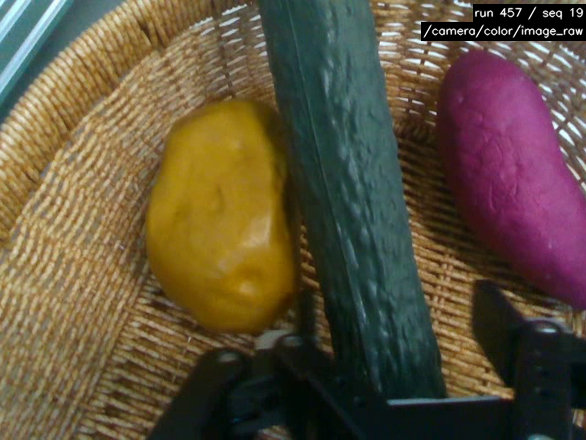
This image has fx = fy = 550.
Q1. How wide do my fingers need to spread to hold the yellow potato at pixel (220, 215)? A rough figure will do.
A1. 5 centimeters

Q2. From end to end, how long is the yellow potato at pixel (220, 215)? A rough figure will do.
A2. 9 centimeters

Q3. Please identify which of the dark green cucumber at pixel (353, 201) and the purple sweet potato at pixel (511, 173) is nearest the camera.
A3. The dark green cucumber

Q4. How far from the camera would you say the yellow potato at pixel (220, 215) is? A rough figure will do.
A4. 19 centimeters

